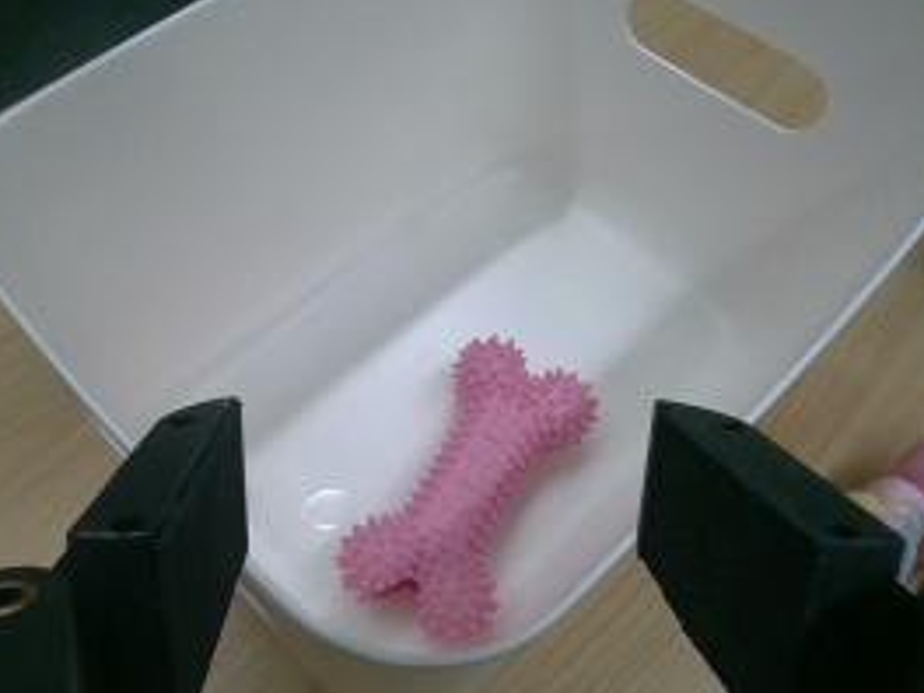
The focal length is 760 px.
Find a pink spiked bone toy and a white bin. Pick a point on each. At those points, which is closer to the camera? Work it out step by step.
Pink spiked bone toy: at (470, 488), depth ≈ 26.5 cm
White bin: at (155, 152), depth ≈ 23.4 cm
Comparison: 23.4 < 26.5
Answer: white bin
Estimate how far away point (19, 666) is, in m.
0.06
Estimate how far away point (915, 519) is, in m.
0.26
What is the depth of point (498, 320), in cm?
33.7
